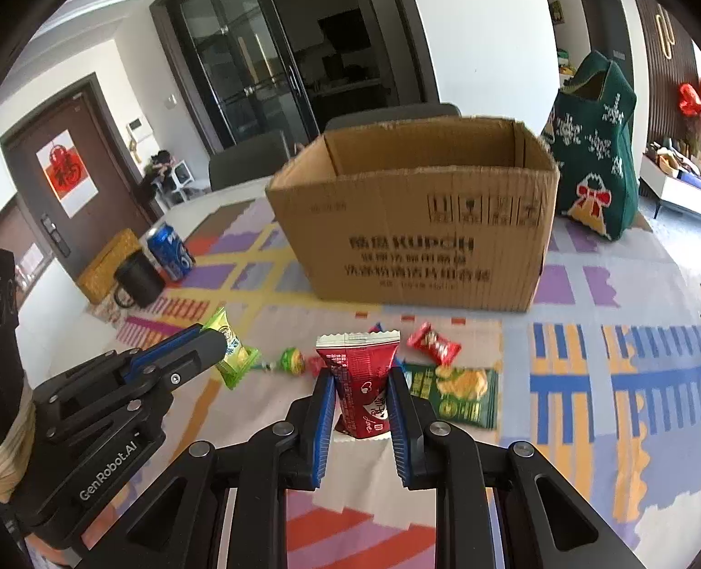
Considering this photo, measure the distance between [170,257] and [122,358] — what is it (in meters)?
0.403

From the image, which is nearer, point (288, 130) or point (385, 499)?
point (385, 499)

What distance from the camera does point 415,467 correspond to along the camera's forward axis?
0.062m

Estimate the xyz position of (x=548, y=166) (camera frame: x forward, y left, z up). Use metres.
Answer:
(0.153, -0.141, 0.088)

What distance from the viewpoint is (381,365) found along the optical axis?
4.27 inches

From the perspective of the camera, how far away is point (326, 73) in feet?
9.494

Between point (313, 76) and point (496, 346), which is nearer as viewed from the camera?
point (496, 346)

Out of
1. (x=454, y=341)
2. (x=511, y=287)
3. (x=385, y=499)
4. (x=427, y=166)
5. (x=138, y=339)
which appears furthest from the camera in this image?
(x=138, y=339)

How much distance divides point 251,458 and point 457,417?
0.172 metres

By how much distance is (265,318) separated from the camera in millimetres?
333

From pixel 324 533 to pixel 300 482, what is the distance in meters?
0.159

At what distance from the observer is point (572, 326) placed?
8.16 inches

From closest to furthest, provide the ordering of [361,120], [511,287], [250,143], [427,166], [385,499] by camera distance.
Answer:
[385,499], [511,287], [427,166], [361,120], [250,143]

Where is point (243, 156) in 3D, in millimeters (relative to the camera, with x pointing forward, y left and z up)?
(872, 378, 454)

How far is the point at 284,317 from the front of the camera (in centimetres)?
32.4

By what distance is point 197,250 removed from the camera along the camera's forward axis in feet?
1.824

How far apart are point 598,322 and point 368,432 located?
0.836 feet

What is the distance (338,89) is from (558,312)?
350.2 cm

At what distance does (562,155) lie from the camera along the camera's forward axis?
0.246m

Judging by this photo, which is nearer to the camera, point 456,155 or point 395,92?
point 456,155

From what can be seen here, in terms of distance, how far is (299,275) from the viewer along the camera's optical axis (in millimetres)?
374

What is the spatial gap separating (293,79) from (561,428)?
1743 millimetres

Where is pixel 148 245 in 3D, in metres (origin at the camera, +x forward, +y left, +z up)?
(0.425, 0.379, 0.078)
